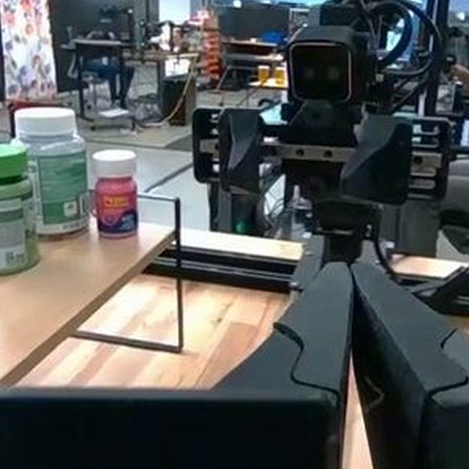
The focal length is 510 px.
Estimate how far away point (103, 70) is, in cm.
497.5
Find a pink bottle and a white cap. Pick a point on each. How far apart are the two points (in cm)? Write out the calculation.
Pink bottle: at (112, 161), depth ≈ 47.3 cm
White cap: at (46, 122), depth ≈ 44.9 cm
Gap in the image plane ≈ 6.0 cm
Depth gap = 47.3 - 44.9 = 2.4 cm
Distance = √(gap in the image plane² + depth gap²) = √(6.0² + 2.4²) = 6.5 cm
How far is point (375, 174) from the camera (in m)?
0.342
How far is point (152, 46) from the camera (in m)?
4.860
